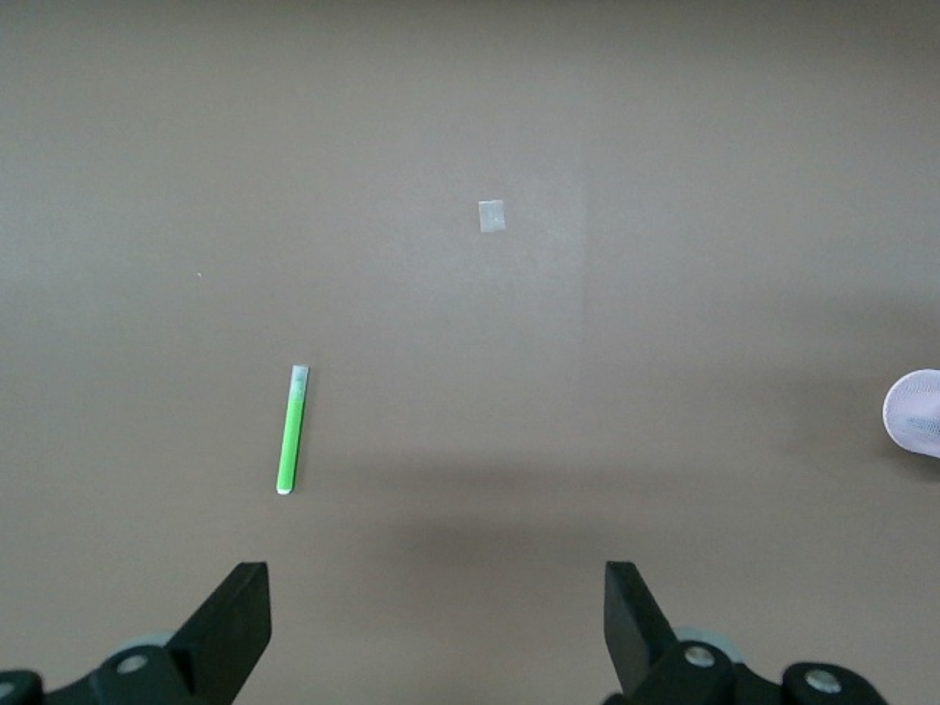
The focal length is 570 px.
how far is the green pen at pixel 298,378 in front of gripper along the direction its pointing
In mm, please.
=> Something like 413 millimetres.
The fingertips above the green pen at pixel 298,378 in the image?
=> No.
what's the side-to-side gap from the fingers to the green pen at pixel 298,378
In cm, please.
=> Estimate: 16.8 centimetres left.
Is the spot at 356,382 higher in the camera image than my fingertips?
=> Yes.
